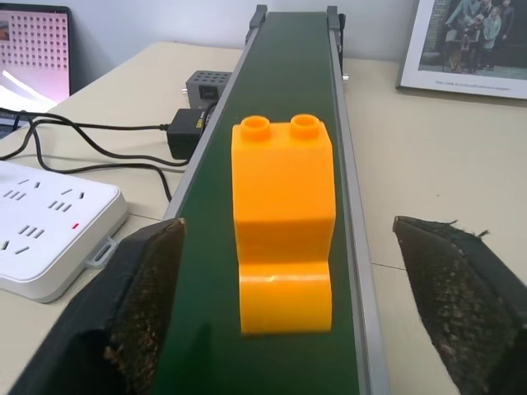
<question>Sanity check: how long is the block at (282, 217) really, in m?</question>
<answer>0.071 m</answer>
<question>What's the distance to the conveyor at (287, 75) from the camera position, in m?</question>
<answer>0.305 m</answer>
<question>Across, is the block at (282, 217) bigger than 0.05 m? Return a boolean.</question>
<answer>false</answer>
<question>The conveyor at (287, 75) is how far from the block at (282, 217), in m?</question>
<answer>0.238 m</answer>
